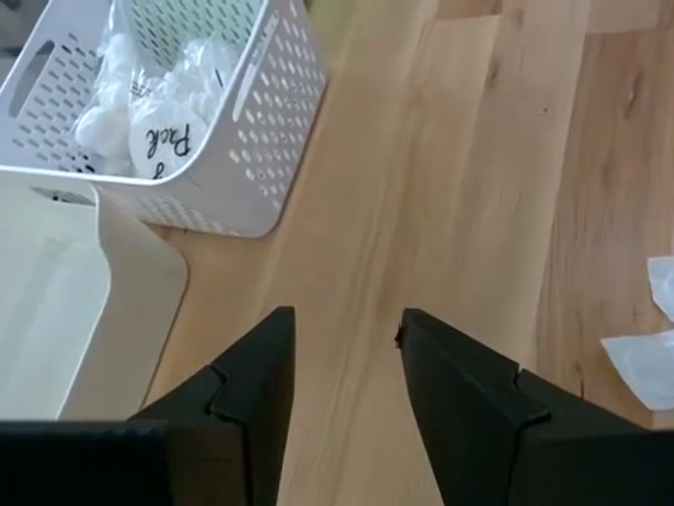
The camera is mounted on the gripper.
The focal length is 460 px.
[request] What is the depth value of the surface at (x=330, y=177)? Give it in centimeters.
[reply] 26.6 cm
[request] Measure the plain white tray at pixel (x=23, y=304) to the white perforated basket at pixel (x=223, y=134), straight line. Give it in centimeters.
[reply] 21.9 cm
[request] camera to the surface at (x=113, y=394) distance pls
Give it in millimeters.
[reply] 229 mm
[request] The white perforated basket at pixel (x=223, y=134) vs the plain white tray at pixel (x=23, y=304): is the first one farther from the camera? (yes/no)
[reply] No
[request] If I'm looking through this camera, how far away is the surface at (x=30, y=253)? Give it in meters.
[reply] 0.305 m
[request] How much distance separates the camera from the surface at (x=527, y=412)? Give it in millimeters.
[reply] 62 mm
